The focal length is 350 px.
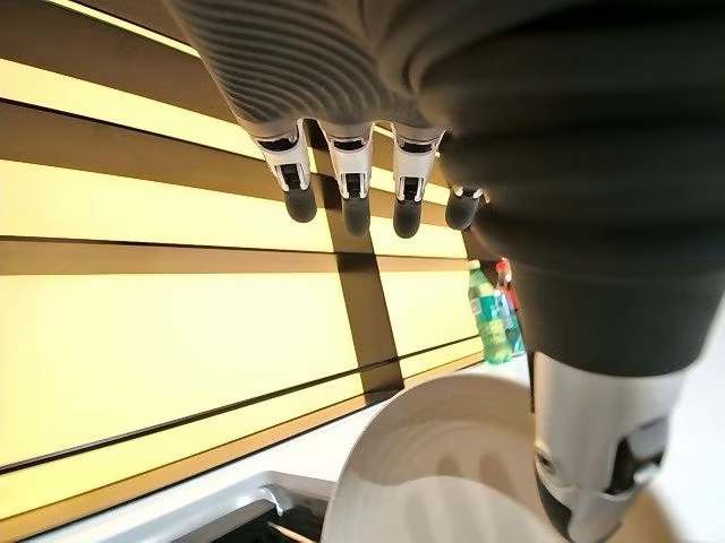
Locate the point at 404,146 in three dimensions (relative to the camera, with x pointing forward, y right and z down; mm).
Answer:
(148, 15, -60)

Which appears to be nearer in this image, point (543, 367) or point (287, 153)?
point (543, 367)

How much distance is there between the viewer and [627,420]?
7.4cm

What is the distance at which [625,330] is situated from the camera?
62mm

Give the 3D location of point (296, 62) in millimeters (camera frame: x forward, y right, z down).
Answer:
(74, -15, -48)

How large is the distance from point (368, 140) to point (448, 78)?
87 millimetres

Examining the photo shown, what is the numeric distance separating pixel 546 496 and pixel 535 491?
0.110 m

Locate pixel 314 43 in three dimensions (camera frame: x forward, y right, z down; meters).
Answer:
(0.069, -0.011, -0.048)

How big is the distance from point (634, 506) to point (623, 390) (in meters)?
0.158

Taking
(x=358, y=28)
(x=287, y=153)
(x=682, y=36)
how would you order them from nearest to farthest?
(x=682, y=36) < (x=358, y=28) < (x=287, y=153)

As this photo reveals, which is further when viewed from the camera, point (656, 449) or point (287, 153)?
point (287, 153)

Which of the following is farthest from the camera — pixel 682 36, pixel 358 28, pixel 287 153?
pixel 287 153

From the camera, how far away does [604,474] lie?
0.085 metres

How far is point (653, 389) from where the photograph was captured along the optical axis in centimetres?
6.9

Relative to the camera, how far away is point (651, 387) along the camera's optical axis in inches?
2.70

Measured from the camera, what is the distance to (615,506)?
0.293ft

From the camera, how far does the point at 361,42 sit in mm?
65

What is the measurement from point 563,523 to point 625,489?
25 mm

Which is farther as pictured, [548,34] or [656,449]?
[656,449]

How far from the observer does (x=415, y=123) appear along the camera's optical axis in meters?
0.101

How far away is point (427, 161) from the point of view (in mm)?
158
